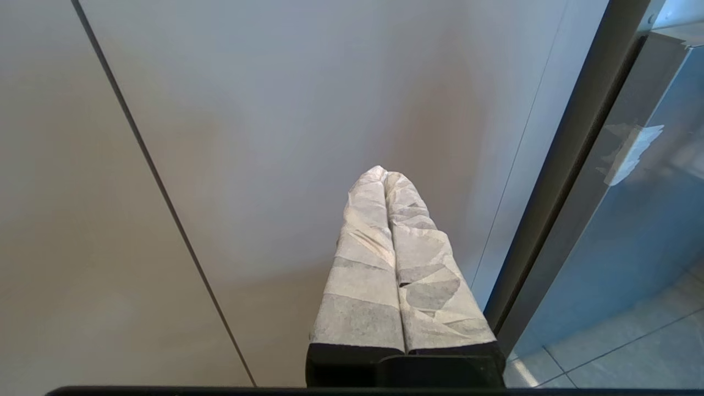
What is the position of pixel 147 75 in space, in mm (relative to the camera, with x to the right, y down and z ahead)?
(-169, -103, 291)

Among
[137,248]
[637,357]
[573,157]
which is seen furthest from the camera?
[637,357]

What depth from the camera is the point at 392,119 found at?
398 mm

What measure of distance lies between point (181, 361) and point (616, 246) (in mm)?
781

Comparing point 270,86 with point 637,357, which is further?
point 637,357

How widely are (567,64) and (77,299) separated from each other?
26.05 inches

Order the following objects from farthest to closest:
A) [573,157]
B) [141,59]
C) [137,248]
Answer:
1. [573,157]
2. [137,248]
3. [141,59]

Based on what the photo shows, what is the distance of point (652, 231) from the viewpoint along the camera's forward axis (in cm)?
66.8

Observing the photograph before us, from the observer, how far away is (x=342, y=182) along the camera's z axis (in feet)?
1.420

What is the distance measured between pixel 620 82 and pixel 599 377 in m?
0.774

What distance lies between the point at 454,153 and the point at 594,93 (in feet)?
0.715

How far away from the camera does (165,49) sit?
0.283 metres

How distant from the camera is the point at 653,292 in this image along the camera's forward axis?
0.988 meters

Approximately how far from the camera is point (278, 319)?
0.573 meters

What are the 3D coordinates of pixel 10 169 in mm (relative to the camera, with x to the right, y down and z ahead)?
(-290, -27, 300)

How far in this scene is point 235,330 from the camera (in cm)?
55.1

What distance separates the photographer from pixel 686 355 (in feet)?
2.986

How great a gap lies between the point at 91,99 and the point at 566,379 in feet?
3.585

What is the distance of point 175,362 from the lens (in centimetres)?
55.1

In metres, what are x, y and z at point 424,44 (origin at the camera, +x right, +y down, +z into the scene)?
(0.071, -0.155, 0.352)

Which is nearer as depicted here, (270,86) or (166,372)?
(270,86)

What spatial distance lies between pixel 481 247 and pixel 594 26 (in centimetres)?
39.4

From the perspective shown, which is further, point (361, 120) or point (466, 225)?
point (466, 225)
